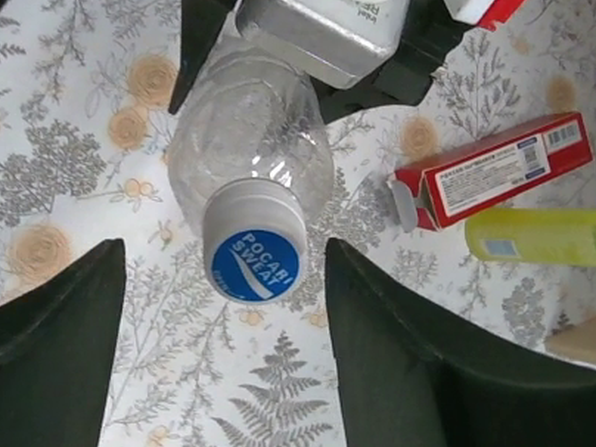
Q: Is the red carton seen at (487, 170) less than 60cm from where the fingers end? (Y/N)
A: Y
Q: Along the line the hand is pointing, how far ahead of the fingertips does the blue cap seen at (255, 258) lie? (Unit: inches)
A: Approximately 0.5in.
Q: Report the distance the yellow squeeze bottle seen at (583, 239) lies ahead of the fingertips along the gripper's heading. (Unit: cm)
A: 15.1cm forward.
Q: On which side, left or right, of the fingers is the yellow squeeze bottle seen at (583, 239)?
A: Easy: right.
